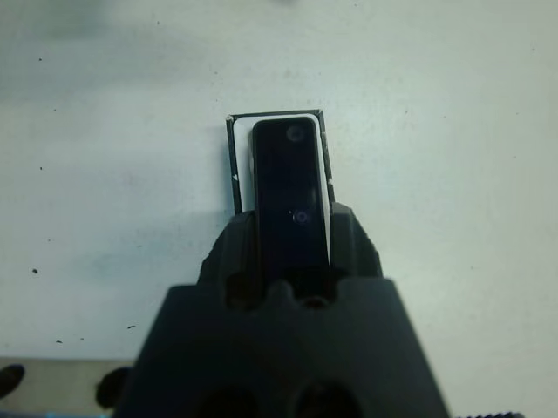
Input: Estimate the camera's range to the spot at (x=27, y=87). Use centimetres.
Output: about 14.2 centimetres
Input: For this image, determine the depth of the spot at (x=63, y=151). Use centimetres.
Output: about 14.0 centimetres
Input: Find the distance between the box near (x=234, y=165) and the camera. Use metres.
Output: about 0.127 metres
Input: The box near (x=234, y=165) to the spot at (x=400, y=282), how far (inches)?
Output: about 4.5 inches
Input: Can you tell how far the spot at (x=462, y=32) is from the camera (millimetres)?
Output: about 172 millimetres
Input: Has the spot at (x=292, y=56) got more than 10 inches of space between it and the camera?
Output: no
